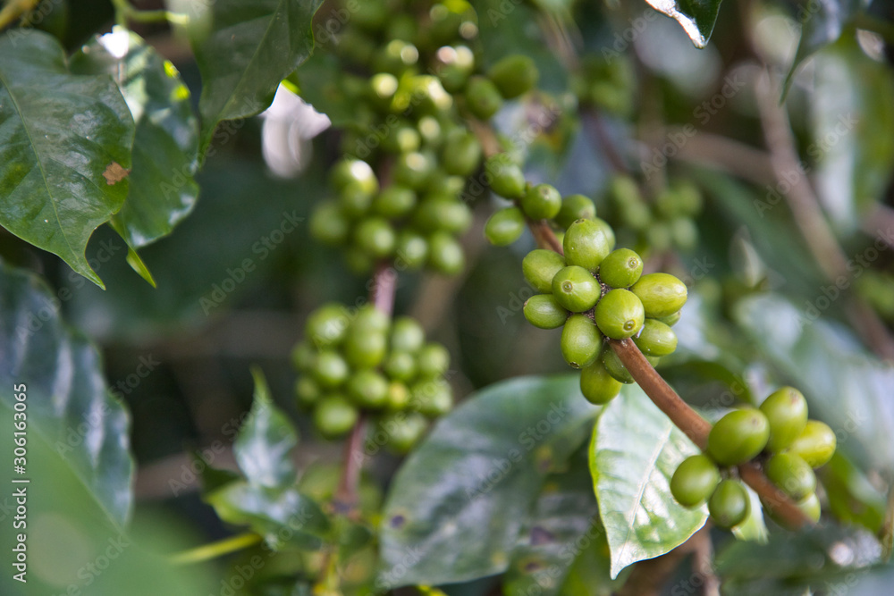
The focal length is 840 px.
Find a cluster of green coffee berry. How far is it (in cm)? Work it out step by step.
Position in the image: (601, 305)
Opposite edges: (563, 237), (653, 362)
Apparent size = sqrt((653 - 563)^2 + (362 - 237)^2) = 154 px
Actual size: about 3.4 cm
Depth = focal length * actual size / apparent size = 840 * 3.4 / 154 = 18.5 cm
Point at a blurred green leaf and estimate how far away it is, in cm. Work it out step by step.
Position in the image: (152, 134)
Opposite edges: (127, 30), (170, 232)
Apparent size = sqrt((170 - 127)^2 + (232 - 30)^2) = 207 px
Actual size: about 5.8 cm
Depth = focal length * actual size / apparent size = 840 * 5.8 / 207 = 23.5 cm
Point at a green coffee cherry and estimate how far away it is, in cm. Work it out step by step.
Position in the image: (738, 437)
Opposite edges: (711, 456), (766, 417)
Apparent size = sqrt((766 - 711)^2 + (456 - 417)^2) = 67 px
Actual size: about 1.5 cm
Depth = focal length * actual size / apparent size = 840 * 1.5 / 67 = 18.8 cm
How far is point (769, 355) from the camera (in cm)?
31.6
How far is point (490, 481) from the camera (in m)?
0.268
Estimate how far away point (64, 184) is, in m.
0.206
